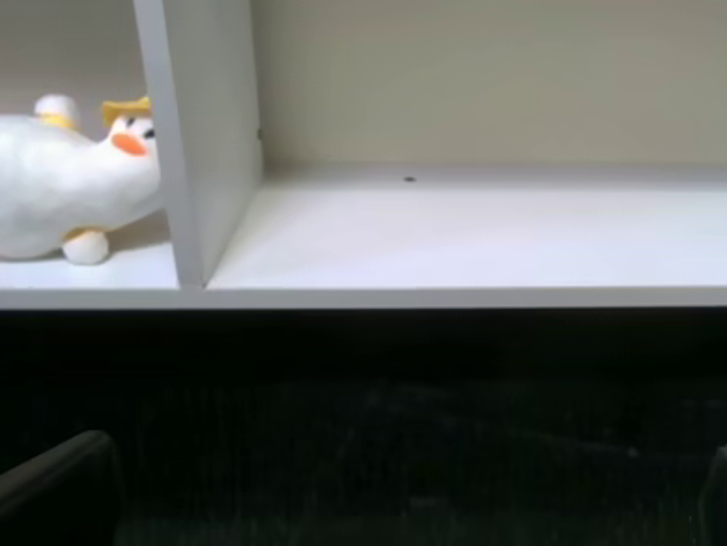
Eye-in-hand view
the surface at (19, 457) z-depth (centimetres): 35.2
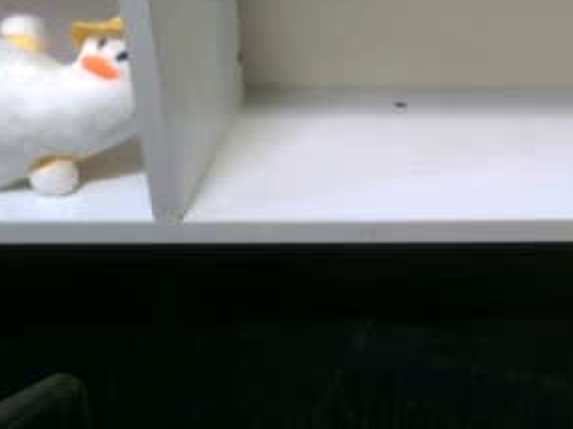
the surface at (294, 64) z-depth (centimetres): 46.7
